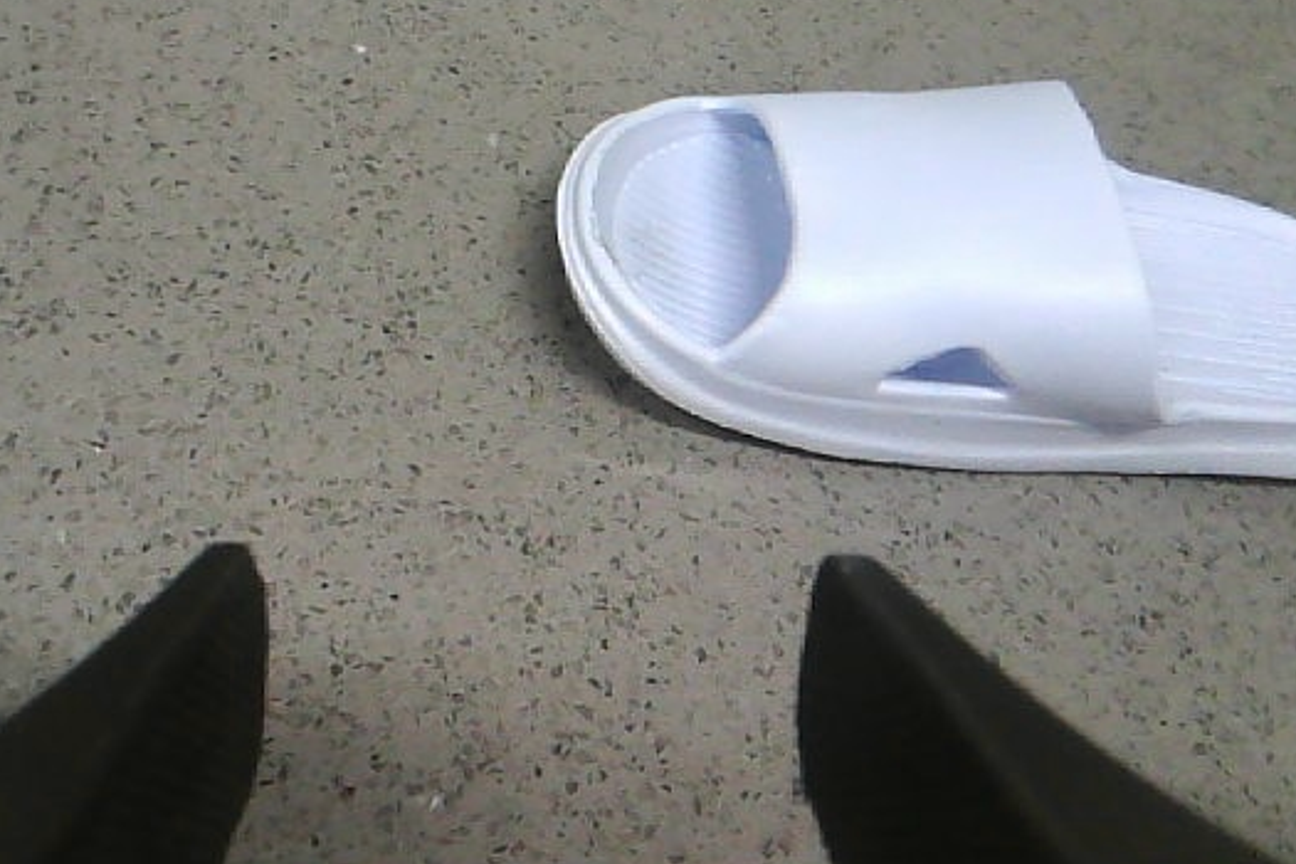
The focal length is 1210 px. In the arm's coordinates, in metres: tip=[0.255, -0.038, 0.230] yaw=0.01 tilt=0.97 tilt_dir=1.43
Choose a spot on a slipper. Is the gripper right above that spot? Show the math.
Slipper: at (922, 277)
Spot straight below the gripper: (360, 858)
Gap right in the picture ≈ 0.105 m
Gap up in the picture ≈ 0.117 m
Picture right, in the arm's axes = (cos(yaw), sin(yaw)) = (cos(0.01), sin(0.01)) = (1.000, 0.010)
Picture up, in the arm's axes = (-sin(yaw), cos(yaw)) = (-0.010, 1.000)
Move = gap right * picture right + gap up * picture up = 0.105 * (1.000, 0.010) + 0.117 * (-0.010, 1.000) = (0.104, 0.118) m
Goal = tip + move = (0.255, -0.038) + (0.104, 0.118) = (0.359, 0.080) m
Distance to move = sqrt(0.104^2 + 0.118^2) = 0.157 m
Lined up (within 0.02 m)? 0.157 >= 0.02, so no
